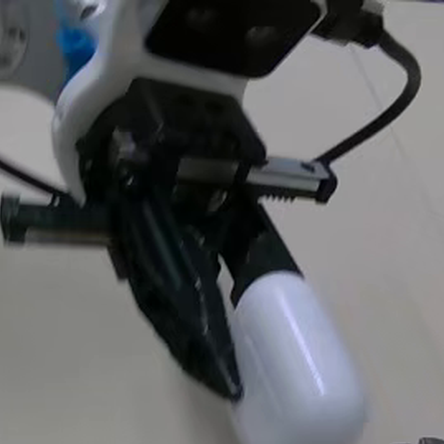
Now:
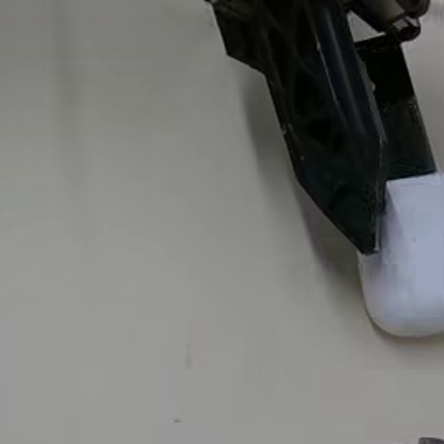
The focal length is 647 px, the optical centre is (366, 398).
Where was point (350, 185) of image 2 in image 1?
moved
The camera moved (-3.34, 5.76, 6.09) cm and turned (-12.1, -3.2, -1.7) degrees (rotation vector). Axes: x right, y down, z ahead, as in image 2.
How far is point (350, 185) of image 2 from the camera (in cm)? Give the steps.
Match in image 1: it moved, so can't triangulate
Depth by eye ≈ 18.8 cm
